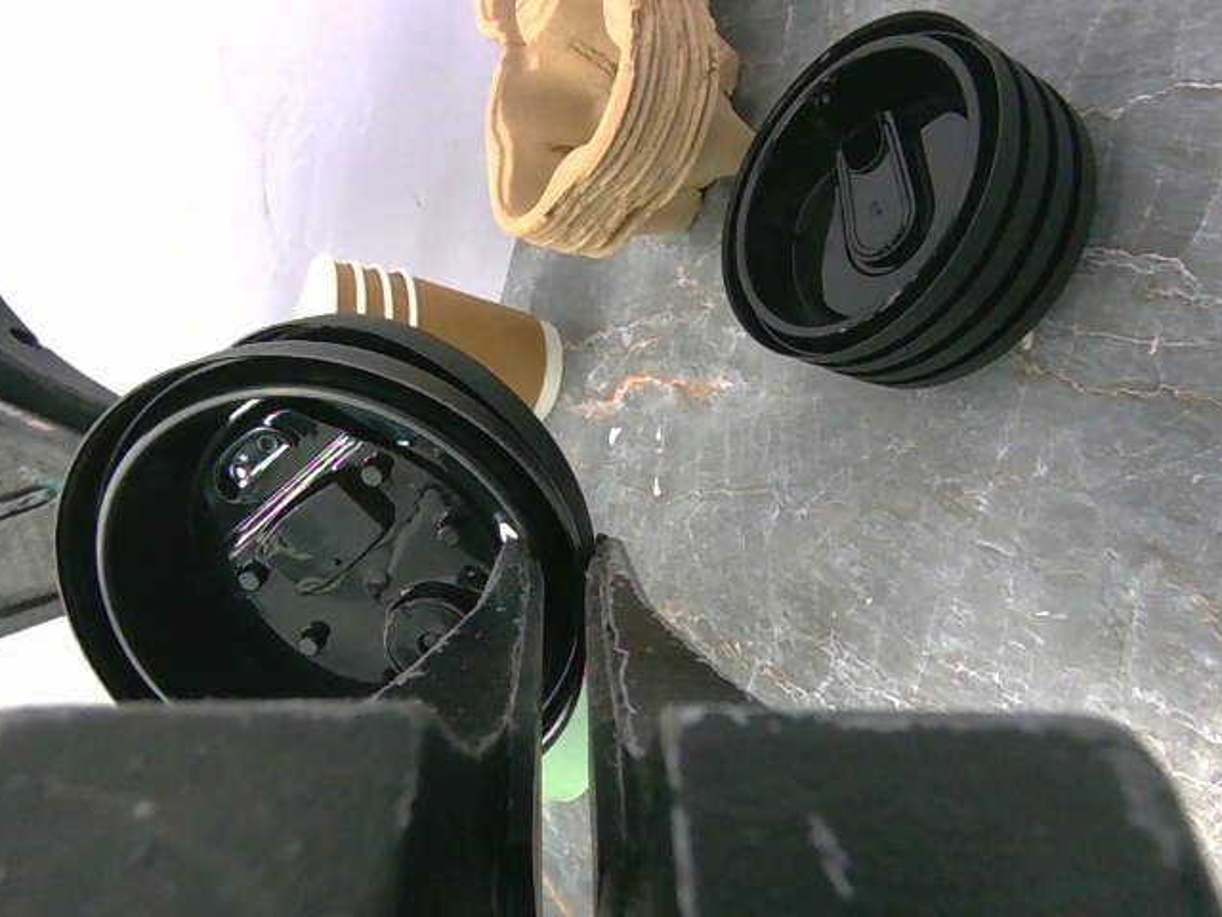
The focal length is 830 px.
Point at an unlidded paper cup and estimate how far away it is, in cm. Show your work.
Position in the image: (512, 342)
Edge pixels: (309, 270), (560, 377)
Span in pixels = sqrt((560 - 309)^2 + (377 - 270)^2) = 273 px
Real span ≈ 14.3 cm
Depth = focal length * real span / span in pixels = 830 * 14.3 / 273 = 43.5 cm
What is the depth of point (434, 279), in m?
0.61
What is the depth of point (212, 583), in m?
0.16
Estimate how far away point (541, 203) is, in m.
0.31
